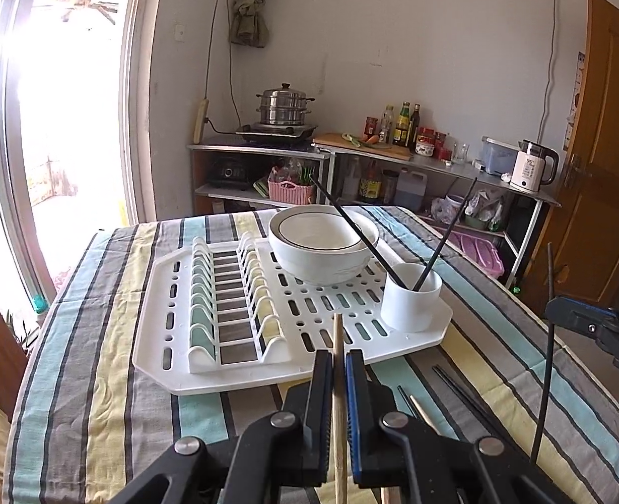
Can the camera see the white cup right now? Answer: yes
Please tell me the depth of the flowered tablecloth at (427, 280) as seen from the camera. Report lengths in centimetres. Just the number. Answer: flowered tablecloth not visible
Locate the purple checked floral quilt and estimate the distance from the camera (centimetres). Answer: not in this picture
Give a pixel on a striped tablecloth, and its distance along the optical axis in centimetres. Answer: (93, 405), 23.4 centimetres
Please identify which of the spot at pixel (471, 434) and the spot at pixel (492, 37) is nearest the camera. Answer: spot at pixel (471, 434)
